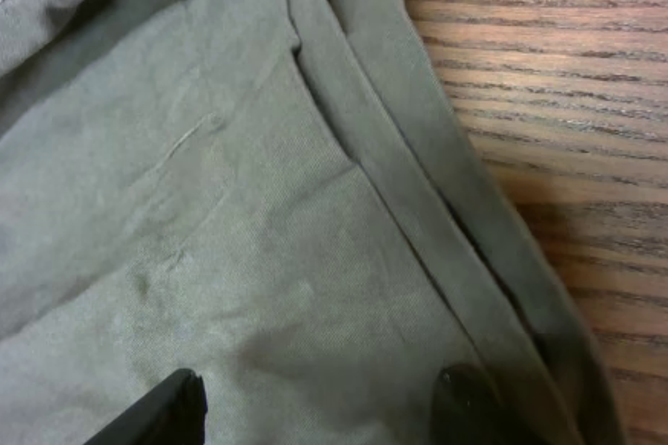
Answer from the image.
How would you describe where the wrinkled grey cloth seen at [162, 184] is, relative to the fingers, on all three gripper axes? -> 0.044 m to the left, 0.020 m up and 0.060 m forward to get there.
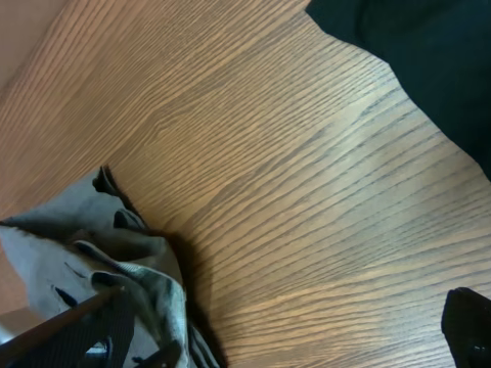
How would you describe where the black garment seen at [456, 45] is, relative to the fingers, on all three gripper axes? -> 0.102 m to the right, 0.064 m up and 0.147 m forward to get there.
